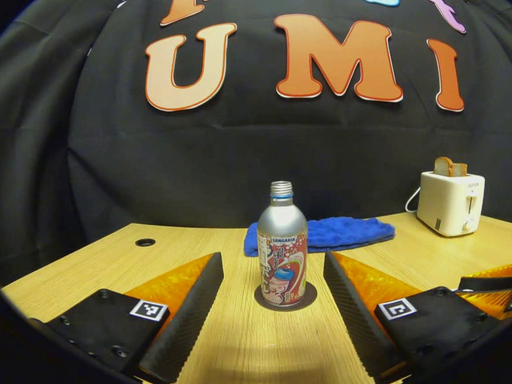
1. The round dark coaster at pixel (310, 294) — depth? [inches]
9.9 in
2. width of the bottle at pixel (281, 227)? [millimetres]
56 mm
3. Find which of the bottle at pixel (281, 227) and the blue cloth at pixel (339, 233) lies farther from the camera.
the blue cloth
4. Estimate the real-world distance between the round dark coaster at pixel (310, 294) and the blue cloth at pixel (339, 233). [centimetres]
19.9 cm
